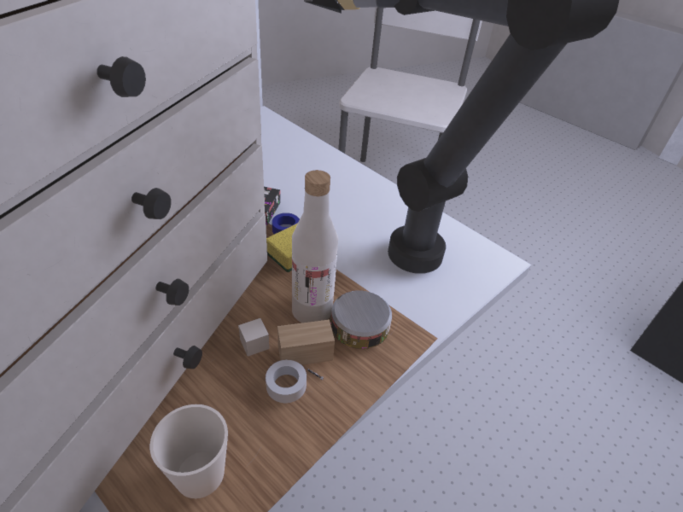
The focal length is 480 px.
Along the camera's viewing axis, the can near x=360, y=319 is 66.3cm out.
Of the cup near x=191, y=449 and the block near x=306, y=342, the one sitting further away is the block.
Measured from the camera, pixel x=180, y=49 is 42.3cm away.
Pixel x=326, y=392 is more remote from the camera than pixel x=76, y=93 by 28.2cm.
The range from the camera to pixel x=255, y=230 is 68.9cm.
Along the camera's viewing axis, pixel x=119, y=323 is 45.5cm out.
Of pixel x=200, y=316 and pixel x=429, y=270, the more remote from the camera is pixel x=429, y=270.
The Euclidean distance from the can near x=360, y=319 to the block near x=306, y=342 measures 8.7cm.
